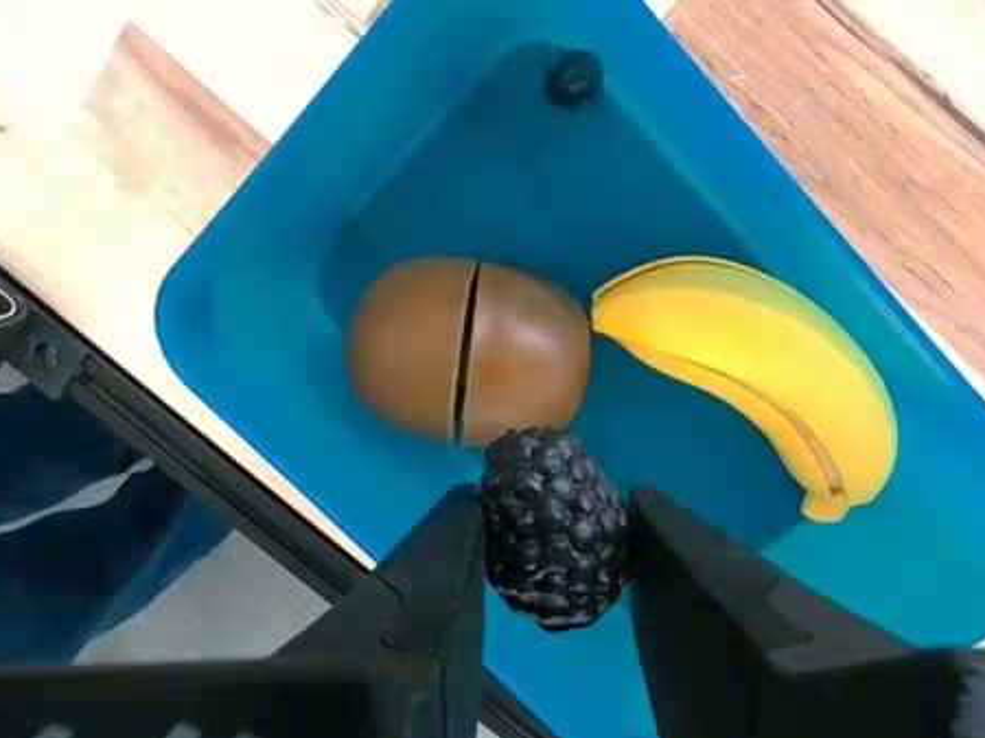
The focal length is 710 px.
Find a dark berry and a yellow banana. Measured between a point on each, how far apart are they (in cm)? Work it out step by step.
Dark berry: pixel (552, 515), depth ≈ 9.5 cm
Yellow banana: pixel (745, 373), depth ≈ 18.2 cm
Difference across the image ≈ 6.0 cm
Depth difference = 18.2 - 9.5 = 8.7 cm
Total distance = √(difference across the image² + depth difference²) = √(6.0² + 8.7²) = 10.6 cm
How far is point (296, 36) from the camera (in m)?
0.202
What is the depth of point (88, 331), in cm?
24.0
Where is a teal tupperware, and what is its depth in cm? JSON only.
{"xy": [287, 244], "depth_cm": 19.2}
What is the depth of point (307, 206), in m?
0.184
